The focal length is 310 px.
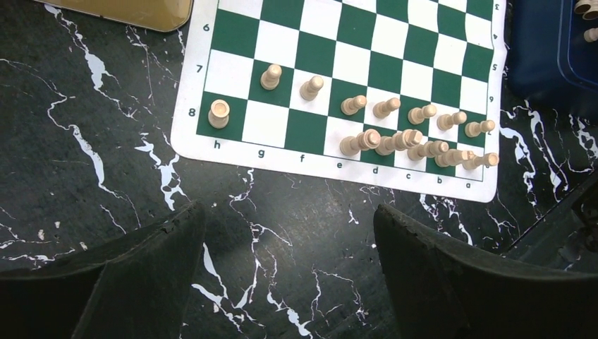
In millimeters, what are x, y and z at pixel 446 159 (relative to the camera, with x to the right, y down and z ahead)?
(149, -13, 296)

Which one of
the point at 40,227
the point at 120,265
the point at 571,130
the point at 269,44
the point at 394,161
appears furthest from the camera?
the point at 571,130

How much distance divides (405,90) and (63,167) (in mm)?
305

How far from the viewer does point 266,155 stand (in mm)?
263

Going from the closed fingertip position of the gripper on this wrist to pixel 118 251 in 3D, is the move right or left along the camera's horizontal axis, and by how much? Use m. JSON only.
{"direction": "left", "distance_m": 0.047}

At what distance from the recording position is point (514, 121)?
0.346 meters

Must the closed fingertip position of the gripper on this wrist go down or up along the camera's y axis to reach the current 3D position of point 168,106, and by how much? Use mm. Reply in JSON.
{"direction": "up", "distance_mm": 70}

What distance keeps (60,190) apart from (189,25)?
0.532ft

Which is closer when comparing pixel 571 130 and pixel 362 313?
pixel 362 313

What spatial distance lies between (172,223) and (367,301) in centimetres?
22.9

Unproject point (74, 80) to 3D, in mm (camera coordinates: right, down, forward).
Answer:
(-165, -69, 227)

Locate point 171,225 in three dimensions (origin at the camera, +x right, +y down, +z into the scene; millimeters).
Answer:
(-44, 19, 109)

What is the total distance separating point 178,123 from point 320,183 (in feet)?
0.428

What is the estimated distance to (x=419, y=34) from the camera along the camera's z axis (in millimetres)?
313

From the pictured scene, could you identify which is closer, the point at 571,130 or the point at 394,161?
the point at 394,161

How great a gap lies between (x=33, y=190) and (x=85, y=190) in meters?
0.033

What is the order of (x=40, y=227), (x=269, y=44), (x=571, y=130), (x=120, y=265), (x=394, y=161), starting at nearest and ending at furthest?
(x=120, y=265), (x=40, y=227), (x=269, y=44), (x=394, y=161), (x=571, y=130)

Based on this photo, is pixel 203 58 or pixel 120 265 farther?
pixel 203 58

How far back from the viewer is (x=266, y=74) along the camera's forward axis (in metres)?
0.252

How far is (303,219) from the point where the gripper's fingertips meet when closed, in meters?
0.123

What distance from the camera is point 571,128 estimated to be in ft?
1.217

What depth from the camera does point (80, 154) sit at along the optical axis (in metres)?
0.225

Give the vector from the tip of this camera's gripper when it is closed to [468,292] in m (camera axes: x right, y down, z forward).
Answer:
(0.043, 0.010, -0.080)

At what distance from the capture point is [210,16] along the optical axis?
10.11 inches

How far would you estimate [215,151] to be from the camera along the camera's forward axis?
251mm

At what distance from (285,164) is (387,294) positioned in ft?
0.519

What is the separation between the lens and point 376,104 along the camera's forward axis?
29.3cm
